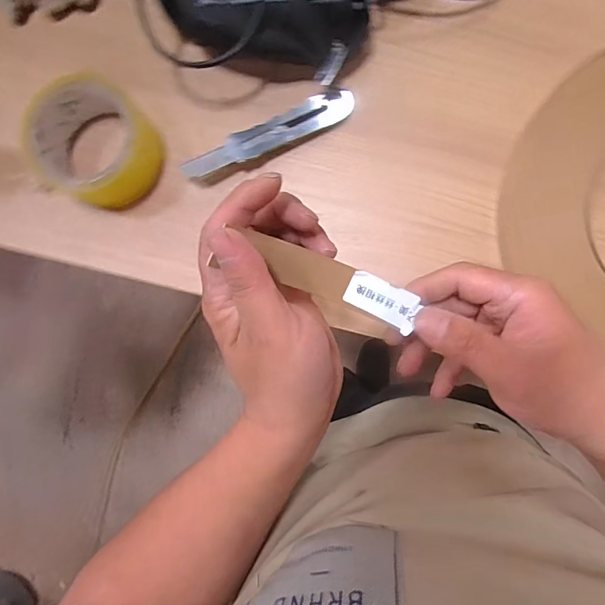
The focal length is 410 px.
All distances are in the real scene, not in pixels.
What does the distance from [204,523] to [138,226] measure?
0.893 ft

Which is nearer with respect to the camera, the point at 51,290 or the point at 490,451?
the point at 490,451

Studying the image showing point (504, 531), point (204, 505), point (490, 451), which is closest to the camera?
point (504, 531)

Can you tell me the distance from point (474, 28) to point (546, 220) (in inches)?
7.43

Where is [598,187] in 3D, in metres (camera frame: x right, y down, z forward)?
(0.265, -0.103, 0.347)

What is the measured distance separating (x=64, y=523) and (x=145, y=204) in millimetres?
1277

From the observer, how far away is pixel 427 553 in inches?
7.50

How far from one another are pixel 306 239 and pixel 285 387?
0.276ft

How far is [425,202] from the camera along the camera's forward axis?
1.225 ft

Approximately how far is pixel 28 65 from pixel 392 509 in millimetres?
515

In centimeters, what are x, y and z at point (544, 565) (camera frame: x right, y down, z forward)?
(12.2, 13.2, 19.4)

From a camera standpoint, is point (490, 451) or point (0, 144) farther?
point (0, 144)

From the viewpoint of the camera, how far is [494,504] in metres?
0.235

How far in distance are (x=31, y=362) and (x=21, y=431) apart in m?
0.214

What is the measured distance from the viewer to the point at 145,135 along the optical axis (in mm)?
383

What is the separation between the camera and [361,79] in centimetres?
38.2

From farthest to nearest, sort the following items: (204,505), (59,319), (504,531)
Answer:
(59,319)
(204,505)
(504,531)

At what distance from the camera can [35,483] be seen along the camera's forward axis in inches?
52.28

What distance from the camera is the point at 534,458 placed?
0.288m

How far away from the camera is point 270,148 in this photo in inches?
15.13

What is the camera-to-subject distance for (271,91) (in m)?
0.394

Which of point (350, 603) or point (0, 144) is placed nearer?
point (350, 603)

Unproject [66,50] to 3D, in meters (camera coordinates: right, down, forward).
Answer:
(-0.229, -0.247, 0.434)
